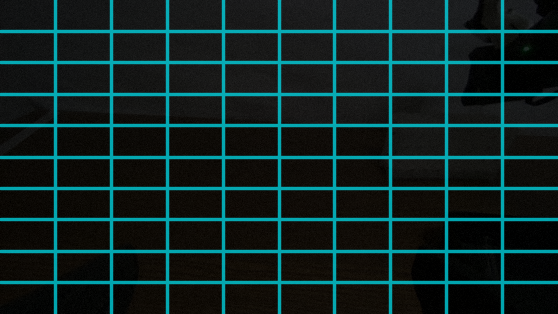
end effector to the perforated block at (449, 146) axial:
341 millimeters
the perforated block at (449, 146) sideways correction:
250 millimeters right
